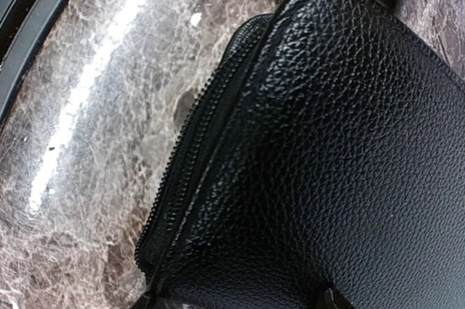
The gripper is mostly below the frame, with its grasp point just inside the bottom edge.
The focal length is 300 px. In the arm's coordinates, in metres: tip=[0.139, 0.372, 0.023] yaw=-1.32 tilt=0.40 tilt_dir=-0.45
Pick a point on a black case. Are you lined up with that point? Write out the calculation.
Black case: at (360, 163)
Going straight down, the gripper lands at: (240, 305)
Gap right in the picture ≈ 0.031 m
Gap up in the picture ≈ 0.051 m
Picture right, in the arm's axes = (cos(yaw), sin(yaw)) = (cos(-1.32), sin(-1.32)) = (0.248, -0.969)
Picture up, in the arm's axes = (-sin(yaw), cos(yaw)) = (0.969, 0.248)
Move = gap right × picture right + gap up × picture up = 0.031 × (0.248, -0.969) + 0.051 × (0.969, 0.248) = (0.057, -0.017) m
New position = tip + move = (0.139, 0.372) + (0.057, -0.017) = (0.196, 0.355) m
Length of the move = √(0.057² + (-0.017)²) = 0.059 m
Lined up (within 0.02 m)? 0.059 ≥ 0.02, so no
